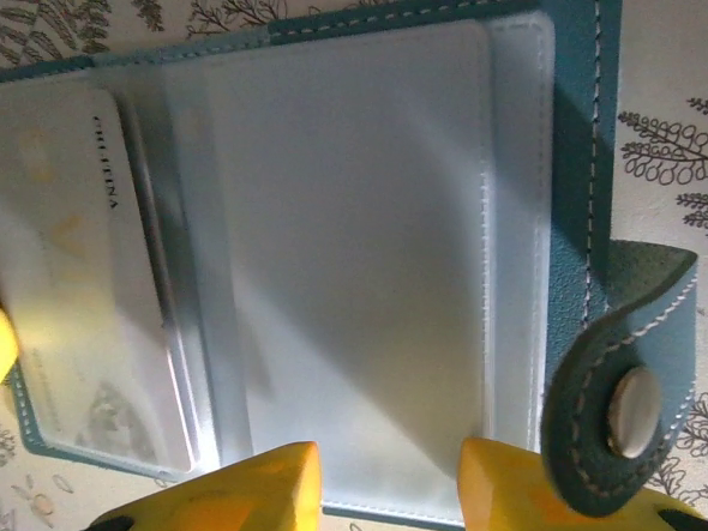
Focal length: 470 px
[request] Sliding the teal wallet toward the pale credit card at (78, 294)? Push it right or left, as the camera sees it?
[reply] left
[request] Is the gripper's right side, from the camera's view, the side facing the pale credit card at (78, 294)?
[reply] no
